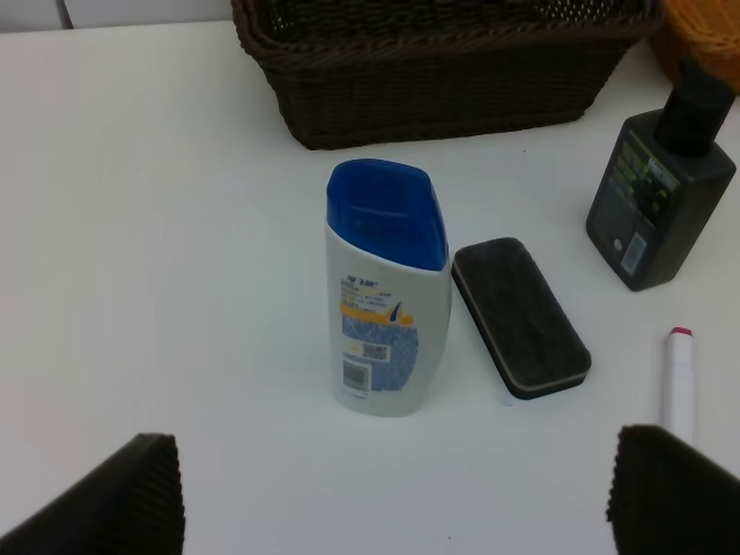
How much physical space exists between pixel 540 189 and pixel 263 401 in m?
0.26

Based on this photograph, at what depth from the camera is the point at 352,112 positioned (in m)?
0.50

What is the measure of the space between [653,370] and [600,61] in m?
0.22

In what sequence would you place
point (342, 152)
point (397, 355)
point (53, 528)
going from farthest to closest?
point (342, 152), point (397, 355), point (53, 528)

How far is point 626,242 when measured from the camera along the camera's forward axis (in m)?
0.45

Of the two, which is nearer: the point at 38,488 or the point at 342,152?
the point at 38,488

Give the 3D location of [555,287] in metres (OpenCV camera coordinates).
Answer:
(0.122, 0.009, 0.462)

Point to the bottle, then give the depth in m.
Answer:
(384, 289), 0.304 m

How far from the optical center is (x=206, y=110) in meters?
0.56

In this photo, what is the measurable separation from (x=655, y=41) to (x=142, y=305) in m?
0.47

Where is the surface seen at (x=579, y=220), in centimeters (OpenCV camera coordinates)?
(14.9, -3.8, 49.9)

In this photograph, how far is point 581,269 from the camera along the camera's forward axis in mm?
471

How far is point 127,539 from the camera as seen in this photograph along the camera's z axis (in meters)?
0.09

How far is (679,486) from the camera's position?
0.10m

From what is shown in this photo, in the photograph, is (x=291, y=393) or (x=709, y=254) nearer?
(x=291, y=393)

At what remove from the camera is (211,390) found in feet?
1.34

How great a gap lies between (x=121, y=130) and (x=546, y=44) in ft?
1.04

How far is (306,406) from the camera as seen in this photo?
403 millimetres
